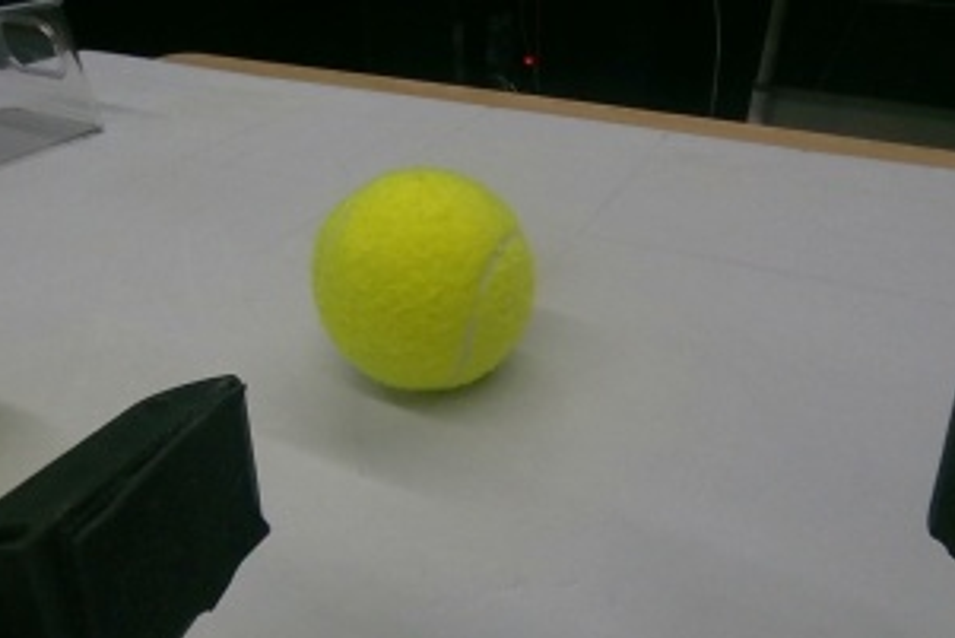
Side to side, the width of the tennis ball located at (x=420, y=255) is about 0.063 m.
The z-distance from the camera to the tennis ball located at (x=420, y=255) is 0.181 m.
